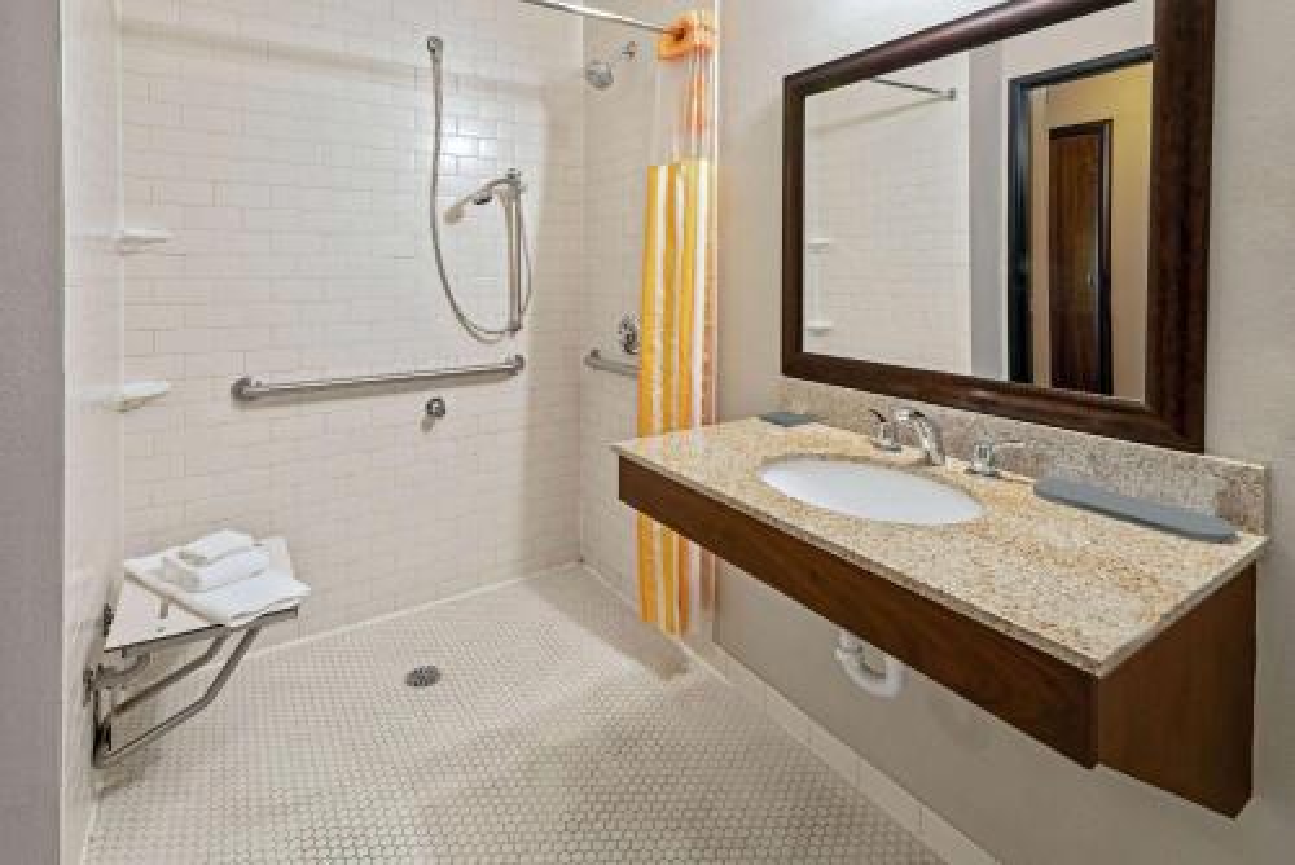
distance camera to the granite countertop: 5ft
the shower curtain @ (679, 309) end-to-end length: 6ft
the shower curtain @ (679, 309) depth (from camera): 8ft
